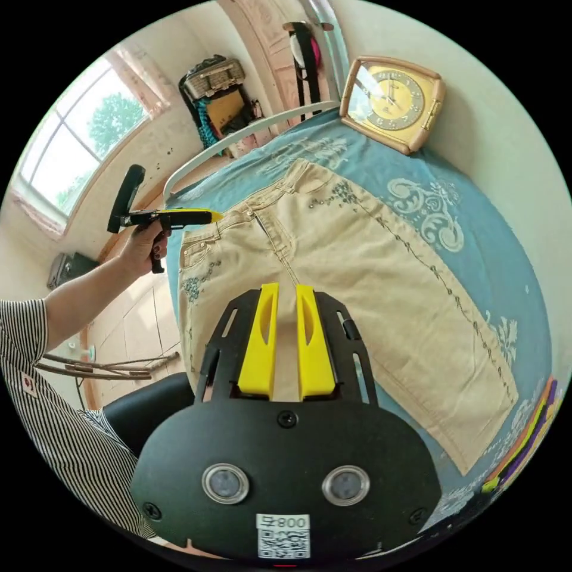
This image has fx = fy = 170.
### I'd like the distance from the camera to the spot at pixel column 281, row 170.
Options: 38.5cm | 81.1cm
38.5cm

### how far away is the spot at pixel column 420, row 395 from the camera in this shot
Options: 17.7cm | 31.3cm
17.7cm

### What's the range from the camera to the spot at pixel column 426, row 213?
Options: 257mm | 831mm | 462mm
257mm

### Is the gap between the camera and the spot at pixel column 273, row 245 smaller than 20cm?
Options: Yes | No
No

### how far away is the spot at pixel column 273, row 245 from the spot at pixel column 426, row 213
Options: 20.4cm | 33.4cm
33.4cm

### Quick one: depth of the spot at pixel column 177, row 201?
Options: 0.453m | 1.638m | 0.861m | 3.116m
0.453m

